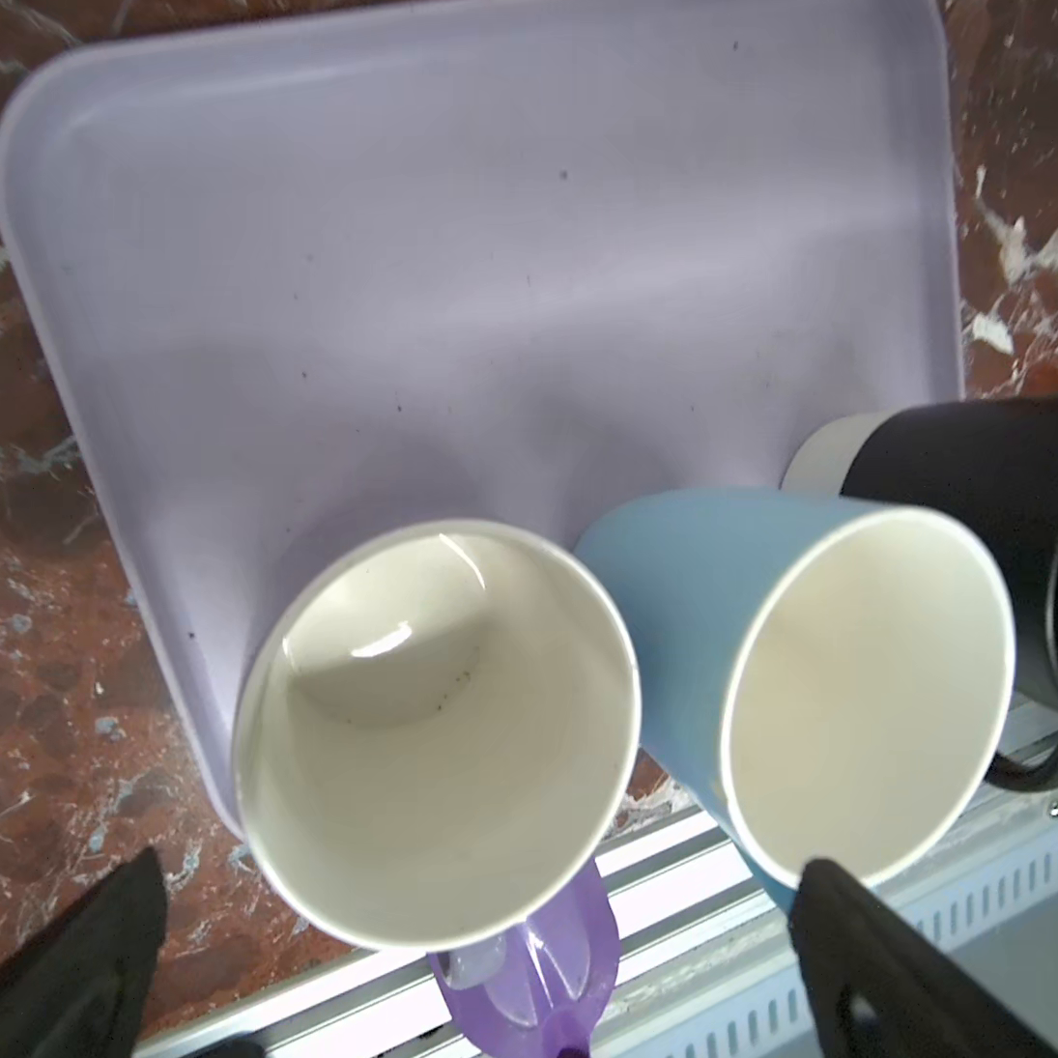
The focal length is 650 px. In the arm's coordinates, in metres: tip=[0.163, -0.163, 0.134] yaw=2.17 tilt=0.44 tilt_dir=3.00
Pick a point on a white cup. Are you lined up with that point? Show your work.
White cup: at (437, 721)
Spot straight below the gripper: (352, 639)
Error right in the image: about 0.025 m
Error up in the image: about -0.027 m
Image right, in the arm's axes = (cos(yaw), sin(yaw)) = (cos(2.17), sin(2.17)) = (-0.564, 0.826)
Image up, in the arm's axes = (-sin(yaw), cos(yaw)) = (-0.826, -0.564)
Move = error right * image right + error up * image up = 0.025 * (-0.564, 0.826) + (-0.027) * (-0.826, -0.564) = (0.008, 0.036) m
New position = tip + move = (0.163, -0.163) + (0.008, 0.036) = (0.171, -0.127) m
Distance to move = sqrt(0.008^2 + 0.036^2) = 0.037 m
Lined up (within 0.02 m)? 0.037 >= 0.02, so no
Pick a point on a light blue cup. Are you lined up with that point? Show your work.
Light blue cup: at (823, 745)
Spot straight below the gripper: (352, 639)
Error right in the image: about 0.119 m
Error up in the image: about -0.019 m
Image right, in the arm's axes = (cos(yaw), sin(yaw)) = (cos(2.17), sin(2.17)) = (-0.564, 0.826)
Image up, in the arm's axes = (-sin(yaw), cos(yaw)) = (-0.826, -0.564)
Move = error right * image right + error up * image up = 0.119 * (-0.564, 0.826) + (-0.019) * (-0.826, -0.564) = (-0.051, 0.109) m
New position = tip + move = (0.163, -0.163) + (-0.051, 0.109) = (0.112, -0.054) m
Distance to move = sqrt((-0.051)^2 + 0.109^2) = 0.120 m
Lined up (within 0.02 m)? 0.120 >= 0.02, so no
